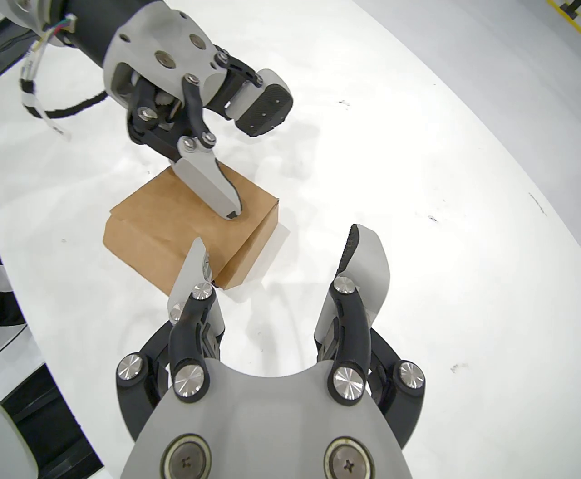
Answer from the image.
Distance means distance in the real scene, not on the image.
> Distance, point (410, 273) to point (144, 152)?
That's roughly 33.7 cm.
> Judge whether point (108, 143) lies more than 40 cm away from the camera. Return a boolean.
false
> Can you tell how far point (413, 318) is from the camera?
Estimated at 22.2 cm.
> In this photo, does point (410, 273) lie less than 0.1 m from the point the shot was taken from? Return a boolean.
false
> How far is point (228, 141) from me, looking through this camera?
I'd say 26.0 cm.
